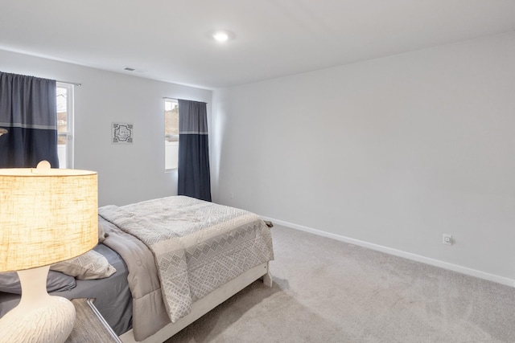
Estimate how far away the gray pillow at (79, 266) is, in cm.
149.9
